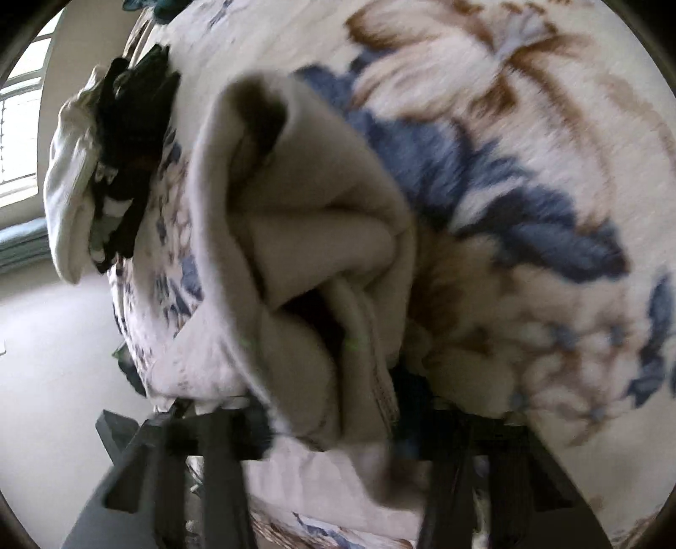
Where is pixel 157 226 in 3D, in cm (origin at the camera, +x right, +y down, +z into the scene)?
(-22.0, -7.5, 25.9)

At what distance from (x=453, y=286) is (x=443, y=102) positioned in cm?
7.8

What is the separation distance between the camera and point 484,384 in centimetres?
9.4

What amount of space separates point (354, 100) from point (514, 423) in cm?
16.9

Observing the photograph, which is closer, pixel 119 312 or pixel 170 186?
pixel 170 186

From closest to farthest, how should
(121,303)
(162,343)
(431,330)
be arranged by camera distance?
(431,330), (162,343), (121,303)

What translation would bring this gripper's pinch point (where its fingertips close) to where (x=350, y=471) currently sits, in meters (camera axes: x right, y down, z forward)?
(0.008, 0.083, 0.009)

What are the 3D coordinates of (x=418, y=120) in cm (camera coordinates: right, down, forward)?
(3.5, -7.0, 9.0)

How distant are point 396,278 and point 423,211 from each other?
0.100 feet

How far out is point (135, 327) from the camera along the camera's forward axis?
45.2 centimetres

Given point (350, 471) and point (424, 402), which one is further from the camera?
point (350, 471)

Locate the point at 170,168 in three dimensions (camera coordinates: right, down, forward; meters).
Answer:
(-0.180, -0.128, 0.218)

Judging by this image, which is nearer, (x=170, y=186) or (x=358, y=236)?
(x=358, y=236)

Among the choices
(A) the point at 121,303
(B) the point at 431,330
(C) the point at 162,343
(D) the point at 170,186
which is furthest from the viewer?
(A) the point at 121,303

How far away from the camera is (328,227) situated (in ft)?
0.245

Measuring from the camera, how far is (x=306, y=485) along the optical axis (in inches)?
6.42

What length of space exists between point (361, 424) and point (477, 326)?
0.059 metres

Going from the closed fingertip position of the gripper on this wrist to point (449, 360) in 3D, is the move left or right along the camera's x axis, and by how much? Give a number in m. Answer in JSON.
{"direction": "right", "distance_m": 0.048}

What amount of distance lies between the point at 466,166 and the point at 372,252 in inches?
2.07

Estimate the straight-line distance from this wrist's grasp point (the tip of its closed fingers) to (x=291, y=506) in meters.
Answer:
0.186

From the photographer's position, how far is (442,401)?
10.4cm

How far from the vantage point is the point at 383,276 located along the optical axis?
97 mm

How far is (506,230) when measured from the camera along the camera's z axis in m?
0.081

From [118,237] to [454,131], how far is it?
18.49 inches

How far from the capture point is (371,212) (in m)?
0.086

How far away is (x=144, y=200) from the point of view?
0.289 m

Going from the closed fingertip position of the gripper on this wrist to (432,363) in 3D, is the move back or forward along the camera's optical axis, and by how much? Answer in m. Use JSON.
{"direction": "back", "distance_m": 0.020}
